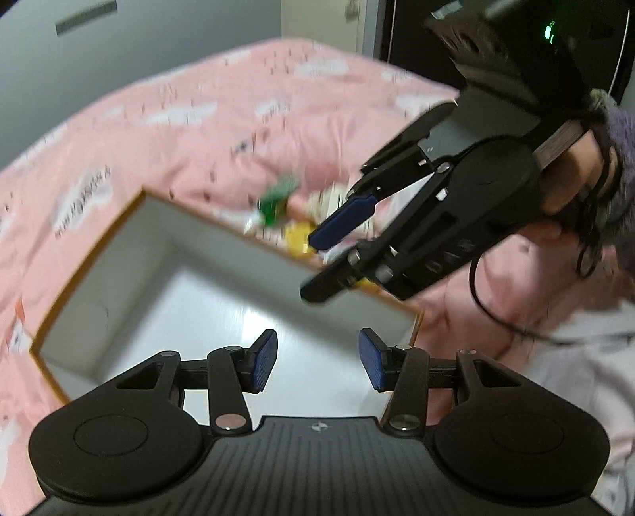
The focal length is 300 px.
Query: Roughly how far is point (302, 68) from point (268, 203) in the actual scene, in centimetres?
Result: roughly 73 cm
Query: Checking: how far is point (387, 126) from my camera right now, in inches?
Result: roughly 19 in
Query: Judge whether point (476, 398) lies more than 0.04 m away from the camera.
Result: yes
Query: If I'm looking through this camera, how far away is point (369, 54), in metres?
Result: roughly 1.85 m
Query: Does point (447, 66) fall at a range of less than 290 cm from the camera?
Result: yes
